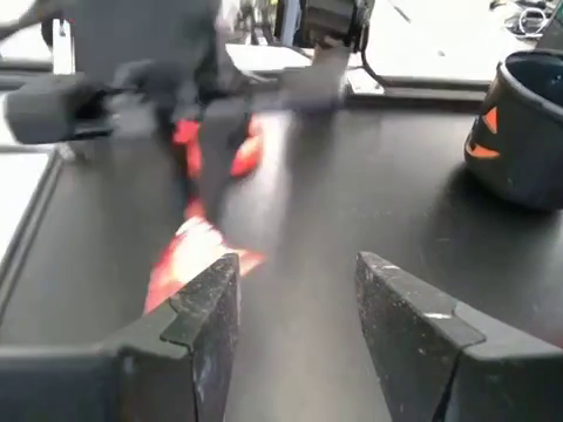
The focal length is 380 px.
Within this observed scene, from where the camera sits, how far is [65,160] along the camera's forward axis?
1.437ft

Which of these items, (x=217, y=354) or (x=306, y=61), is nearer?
(x=217, y=354)

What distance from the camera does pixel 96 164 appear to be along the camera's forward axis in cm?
43.9

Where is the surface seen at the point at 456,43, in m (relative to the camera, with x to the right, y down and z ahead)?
(1.366, -1.308, 3.027)

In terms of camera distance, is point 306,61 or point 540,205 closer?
point 540,205

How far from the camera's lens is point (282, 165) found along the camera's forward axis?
47.9 cm

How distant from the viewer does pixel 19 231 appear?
1.177 feet

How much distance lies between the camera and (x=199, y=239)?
216 millimetres

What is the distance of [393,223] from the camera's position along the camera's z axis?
43.5 cm

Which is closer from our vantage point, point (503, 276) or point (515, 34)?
point (503, 276)

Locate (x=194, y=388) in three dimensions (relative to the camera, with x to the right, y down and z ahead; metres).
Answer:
(-0.014, 0.028, 0.060)

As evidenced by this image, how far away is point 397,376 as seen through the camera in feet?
0.272

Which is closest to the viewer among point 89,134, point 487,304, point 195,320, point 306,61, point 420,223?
point 195,320

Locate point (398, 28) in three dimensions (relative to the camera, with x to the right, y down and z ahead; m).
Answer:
(0.942, -1.480, 3.118)

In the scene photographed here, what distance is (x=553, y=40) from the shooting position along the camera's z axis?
10.155 ft

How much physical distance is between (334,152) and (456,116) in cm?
24.4

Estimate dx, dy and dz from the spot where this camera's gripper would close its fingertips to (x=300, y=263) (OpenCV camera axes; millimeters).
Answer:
(14, 34, 270)

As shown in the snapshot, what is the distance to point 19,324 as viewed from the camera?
299 millimetres

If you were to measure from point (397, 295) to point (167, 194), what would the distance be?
375 millimetres

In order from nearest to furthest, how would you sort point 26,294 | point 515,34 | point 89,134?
1. point 89,134
2. point 26,294
3. point 515,34

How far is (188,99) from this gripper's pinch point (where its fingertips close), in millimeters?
132

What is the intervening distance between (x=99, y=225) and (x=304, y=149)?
0.886 feet

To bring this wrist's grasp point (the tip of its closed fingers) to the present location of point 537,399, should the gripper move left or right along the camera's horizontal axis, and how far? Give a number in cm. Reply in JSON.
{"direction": "right", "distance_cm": 2.7}

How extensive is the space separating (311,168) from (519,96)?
231mm

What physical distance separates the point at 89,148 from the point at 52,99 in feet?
0.939

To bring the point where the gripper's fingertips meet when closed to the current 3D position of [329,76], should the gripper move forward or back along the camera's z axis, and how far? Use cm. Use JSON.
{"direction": "forward", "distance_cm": 8.4}

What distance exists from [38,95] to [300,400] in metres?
0.269
